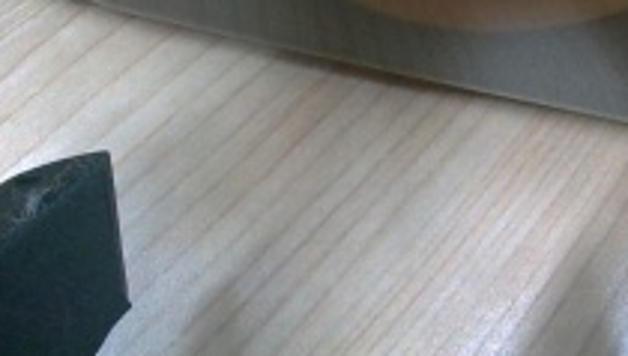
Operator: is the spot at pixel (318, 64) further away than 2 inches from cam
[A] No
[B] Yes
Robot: B
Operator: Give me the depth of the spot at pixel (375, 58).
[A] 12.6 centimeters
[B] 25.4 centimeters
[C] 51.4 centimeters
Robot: A
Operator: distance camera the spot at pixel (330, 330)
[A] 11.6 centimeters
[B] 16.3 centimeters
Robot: A
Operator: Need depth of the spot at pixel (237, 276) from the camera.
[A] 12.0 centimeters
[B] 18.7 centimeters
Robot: A
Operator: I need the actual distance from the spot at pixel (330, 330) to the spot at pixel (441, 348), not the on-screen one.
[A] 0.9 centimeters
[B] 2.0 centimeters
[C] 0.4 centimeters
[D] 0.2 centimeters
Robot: B
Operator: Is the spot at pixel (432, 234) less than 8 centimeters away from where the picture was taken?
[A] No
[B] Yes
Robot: A
